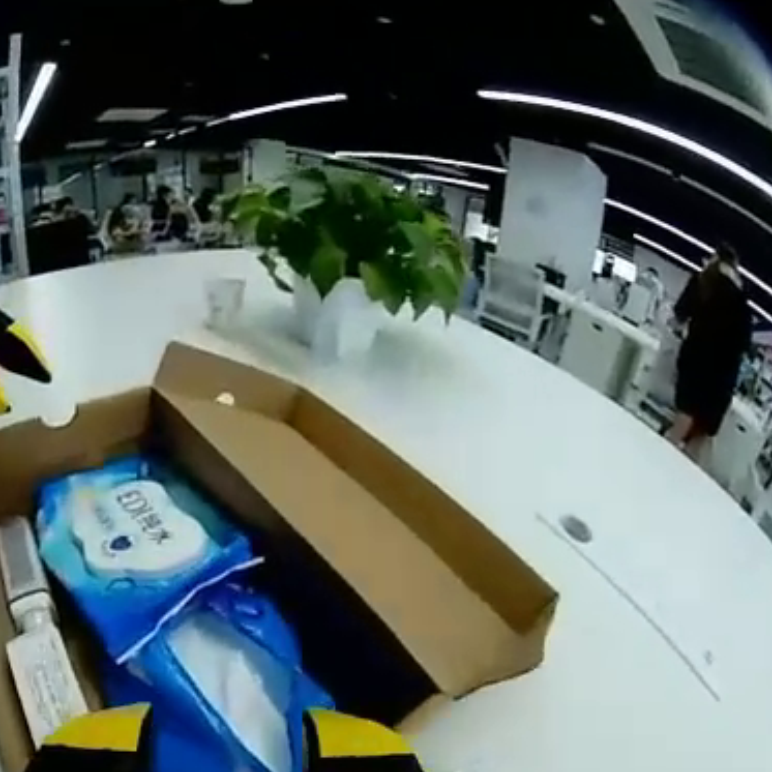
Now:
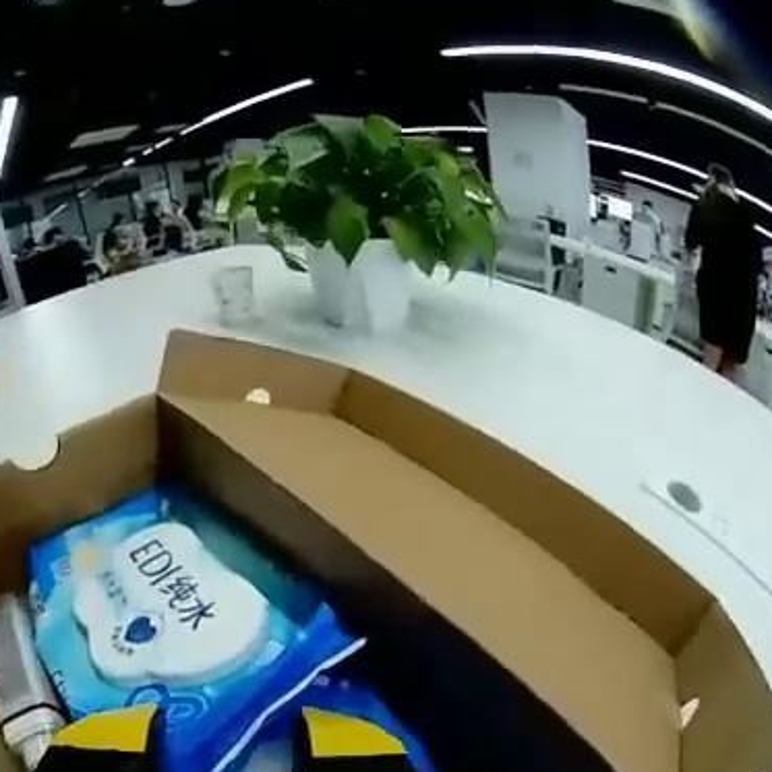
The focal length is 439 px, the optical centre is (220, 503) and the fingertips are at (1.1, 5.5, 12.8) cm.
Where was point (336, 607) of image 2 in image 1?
[251, 539]
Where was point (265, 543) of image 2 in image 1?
[212, 498]
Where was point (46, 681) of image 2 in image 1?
[46, 575]
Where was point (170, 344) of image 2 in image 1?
[167, 351]
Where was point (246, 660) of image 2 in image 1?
[189, 565]
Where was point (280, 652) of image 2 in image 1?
[210, 560]
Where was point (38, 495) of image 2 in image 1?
[54, 446]
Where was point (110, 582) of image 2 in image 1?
[101, 514]
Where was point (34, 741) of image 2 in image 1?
[33, 615]
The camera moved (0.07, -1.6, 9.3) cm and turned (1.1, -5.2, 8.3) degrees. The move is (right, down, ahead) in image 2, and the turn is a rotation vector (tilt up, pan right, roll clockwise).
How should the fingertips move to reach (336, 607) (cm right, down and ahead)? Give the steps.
Same point in image 1: (251, 539)
Lens distortion: small
Corrected for the turn = (251, 539) rotated by (-1.1, 5.2, -8.3) degrees = (297, 540)
Disparity in y = 540 − 607 = -67 px
Pixels from centre = 540 − 503 = 37 px
Depth = (focal length × move down − pixels from centre × move ahead) ÷ disparity = (439 × (-1.6) − 37 × 9.3) ÷ (-67) = (-702.4 − 344.1) ÷ (-67) = -1046.5 ÷ (-67) = 15.6 cm
Right of the camera ≈ 4.3 cm
Down from the camera ≈ 3.9 cm
From the fingertips = (right, down, depth) − fingertips = (4.3, 3.9, 15.6) − (1.1, 5.5, 12.8) = (3.2, -1.6, 2.8) cm
Is that point where the fingertips would close? no
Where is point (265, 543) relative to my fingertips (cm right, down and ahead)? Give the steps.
Same point in image 1: (212, 498)
Lens distortion: small
Corrected for the turn = (212, 498) rotated by (-1.1, 5.2, -8.3) degrees = (252, 505)
Disparity in y = 505 − 543 = -38 px
Pixels from centre = 505 − 503 = 2 px
Depth = (focal length × move down − pixels from centre × move ahead) ÷ disparity = (439 × (-1.6) − 2 × 9.3) ÷ (-38) = (-702.4 − 18.6) ÷ (-38) = -721 ÷ (-38) = 19.0 cm
Right of the camera = (x − centre x) × depth ÷ focal length = (265 − 220) × 19.0 ÷ 439 = 1.9 cm
Down from the camera = (y − centre y) × depth ÷ focal length = (543 − 503) × 19.0 ÷ 439 = 1.7 cm
From the fingertips = (right, down, depth) − fingertips = (1.9, 1.7, 19.0) − (1.1, 5.5, 12.8) = (0.8, -3.8, 6.2) cm
Is that point where the fingertips would close? no
